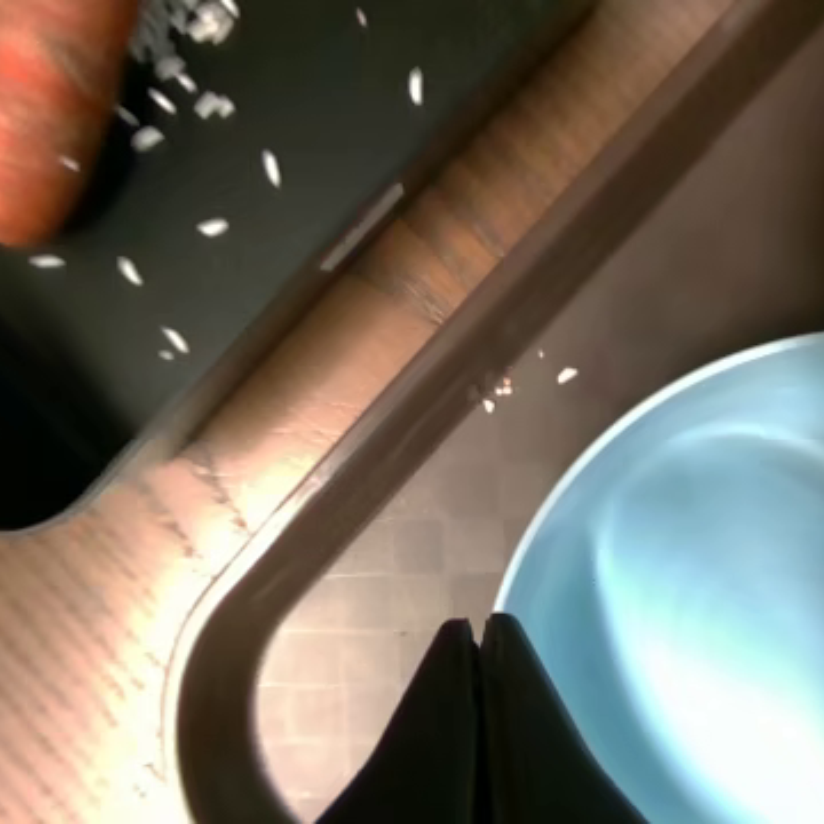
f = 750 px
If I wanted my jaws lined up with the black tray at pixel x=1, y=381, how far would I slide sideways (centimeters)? left: 10.9 centimetres
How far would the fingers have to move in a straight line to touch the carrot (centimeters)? approximately 13.7 centimetres
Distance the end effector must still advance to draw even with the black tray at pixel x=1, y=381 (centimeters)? approximately 8.8 centimetres
